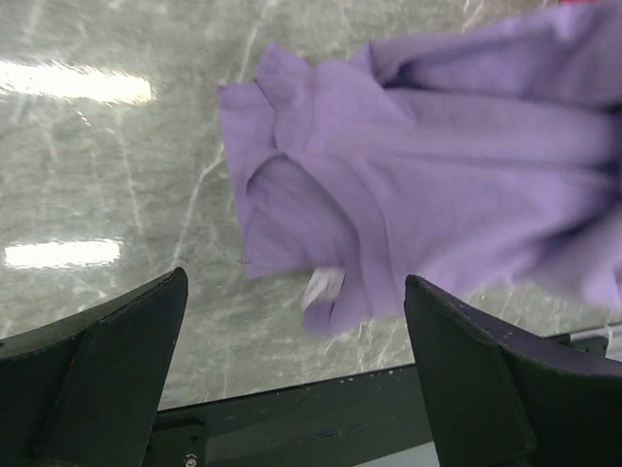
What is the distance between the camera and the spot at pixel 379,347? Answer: 43.0cm
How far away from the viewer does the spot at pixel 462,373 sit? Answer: 9.2cm
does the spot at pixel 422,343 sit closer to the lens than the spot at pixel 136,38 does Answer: Yes
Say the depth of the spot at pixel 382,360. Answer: 43.5cm
